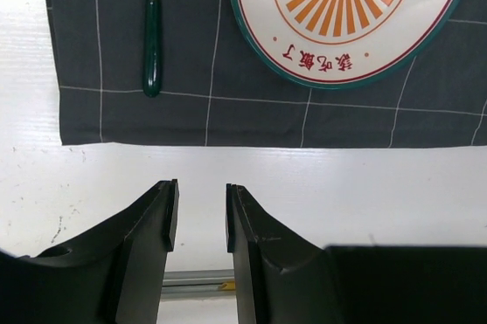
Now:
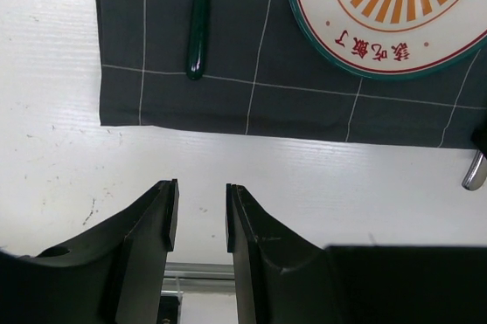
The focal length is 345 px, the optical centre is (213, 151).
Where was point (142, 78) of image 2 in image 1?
[101, 97]
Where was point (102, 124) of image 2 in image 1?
[64, 143]
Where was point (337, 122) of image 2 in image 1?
[291, 130]
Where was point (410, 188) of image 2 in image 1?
[365, 186]
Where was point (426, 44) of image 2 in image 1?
[366, 54]
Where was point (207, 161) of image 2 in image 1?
[171, 173]
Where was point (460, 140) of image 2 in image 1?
[407, 140]
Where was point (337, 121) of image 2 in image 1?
[291, 129]
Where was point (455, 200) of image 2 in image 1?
[406, 195]
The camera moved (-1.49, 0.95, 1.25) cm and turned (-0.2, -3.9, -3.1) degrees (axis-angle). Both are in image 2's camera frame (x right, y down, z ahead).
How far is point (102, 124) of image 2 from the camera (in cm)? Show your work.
In image 1: (64, 143)
Lens distortion: small
Corrected for the turn = (64, 143) rotated by (0.2, 3.9, 3.1) degrees = (92, 135)
Disparity in y = 135 - 124 = 11 px
Pixels from centre = 135 - 151 = -16 px
Depth = (focal length · move down - pixels from centre · move ahead) / disparity = (345 · 0.95 - (-16) · 1.25) / 11 = (327.75 - (-20)) / 11 = 347.75 / 11 = 31.6 cm
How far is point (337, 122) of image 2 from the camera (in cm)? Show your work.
In image 1: (291, 130)
Lens distortion: small
Corrected for the turn = (291, 130) rotated by (0.2, 3.9, 3.1) degrees = (317, 133)
Disparity in x = 317 - 337 = -20 px
Pixels from centre = 317 - 213 = 104 px
Depth = (focal length · move right - pixels from centre · move ahead) / disparity = (345 · (-1.49) - 104 · 1.25) / (-20) = (-514.05 - 130) / (-20) = -644.05 / (-20) = 32.2 cm
